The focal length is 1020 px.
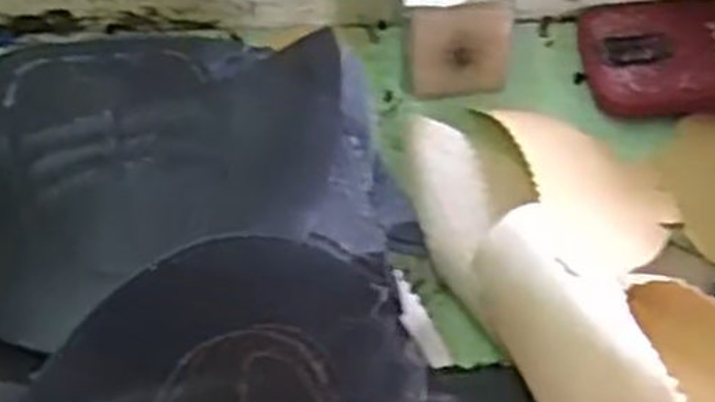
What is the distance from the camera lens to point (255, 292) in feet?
1.099

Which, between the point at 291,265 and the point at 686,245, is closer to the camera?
the point at 291,265

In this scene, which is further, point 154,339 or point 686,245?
point 686,245

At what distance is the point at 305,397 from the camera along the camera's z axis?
34.4 cm

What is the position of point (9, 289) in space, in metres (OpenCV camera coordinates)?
(-0.117, 0.029, 0.362)

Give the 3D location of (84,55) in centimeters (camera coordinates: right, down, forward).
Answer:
(-11.5, -6.2, 44.3)

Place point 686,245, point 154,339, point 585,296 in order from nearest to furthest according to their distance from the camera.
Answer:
point 154,339 < point 585,296 < point 686,245

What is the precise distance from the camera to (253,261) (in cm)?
33.3

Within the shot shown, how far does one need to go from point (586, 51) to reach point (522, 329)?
0.653 feet

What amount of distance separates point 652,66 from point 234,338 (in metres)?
0.276

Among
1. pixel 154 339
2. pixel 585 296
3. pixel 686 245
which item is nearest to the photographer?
pixel 154 339

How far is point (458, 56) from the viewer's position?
49.3 cm

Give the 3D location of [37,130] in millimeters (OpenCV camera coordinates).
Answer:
(-123, -28, 404)

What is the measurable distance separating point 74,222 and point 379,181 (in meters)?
0.118

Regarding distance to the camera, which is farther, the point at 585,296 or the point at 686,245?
the point at 686,245

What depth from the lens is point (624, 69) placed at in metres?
0.503

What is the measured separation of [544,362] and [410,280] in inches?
3.47

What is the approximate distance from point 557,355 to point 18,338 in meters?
0.182

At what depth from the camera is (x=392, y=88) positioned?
0.517m

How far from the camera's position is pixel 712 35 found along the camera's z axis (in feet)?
1.678

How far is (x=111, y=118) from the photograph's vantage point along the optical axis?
1.349 ft

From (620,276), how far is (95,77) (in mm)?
225

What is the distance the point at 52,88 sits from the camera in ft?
1.375
